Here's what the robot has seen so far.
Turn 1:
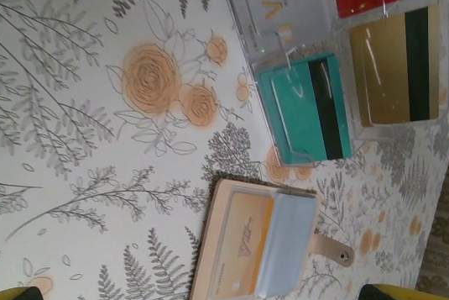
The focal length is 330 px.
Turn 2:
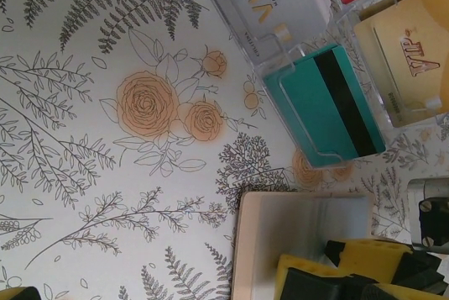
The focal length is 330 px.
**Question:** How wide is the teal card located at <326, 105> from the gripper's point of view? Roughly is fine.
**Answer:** 6 cm

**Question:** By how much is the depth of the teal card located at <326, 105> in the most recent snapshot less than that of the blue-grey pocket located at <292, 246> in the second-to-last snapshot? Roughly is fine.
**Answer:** 8 cm

